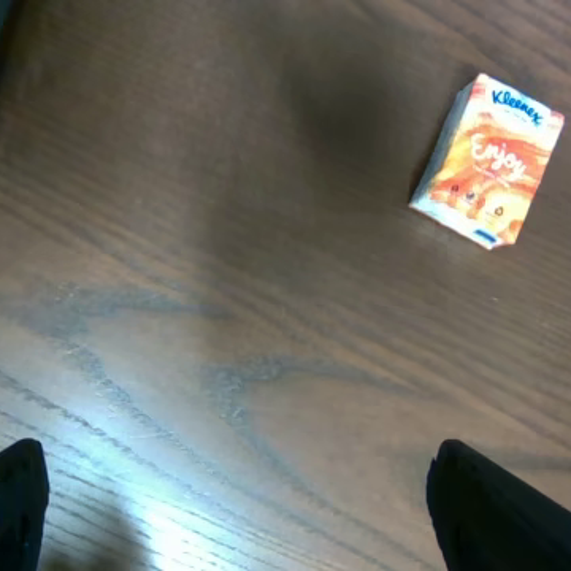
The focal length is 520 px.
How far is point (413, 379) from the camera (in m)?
0.269
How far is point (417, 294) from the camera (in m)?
0.273
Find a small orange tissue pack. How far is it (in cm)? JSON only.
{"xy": [476, 191], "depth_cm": 24.8}
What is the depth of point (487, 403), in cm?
27.0
